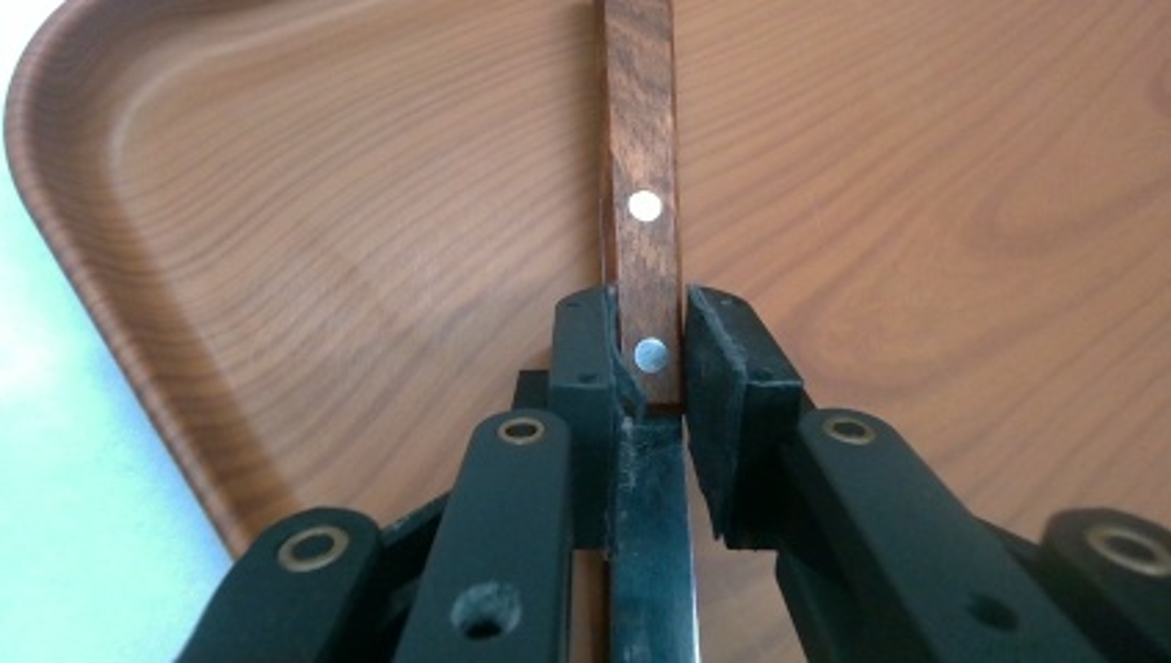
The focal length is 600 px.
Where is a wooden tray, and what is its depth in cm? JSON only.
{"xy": [307, 164], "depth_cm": 10.8}
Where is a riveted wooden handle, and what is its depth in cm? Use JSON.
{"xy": [639, 203], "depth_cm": 10.1}
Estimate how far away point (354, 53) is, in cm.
11.5
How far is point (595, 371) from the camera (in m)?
0.076
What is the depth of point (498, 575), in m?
0.051
